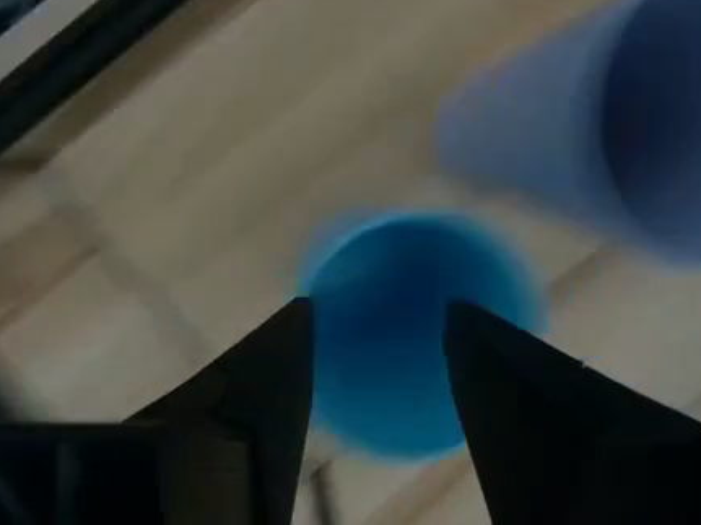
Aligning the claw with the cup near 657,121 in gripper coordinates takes 0.10 meters right and 0.03 meters up.
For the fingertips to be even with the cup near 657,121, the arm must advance 0.08 meters.
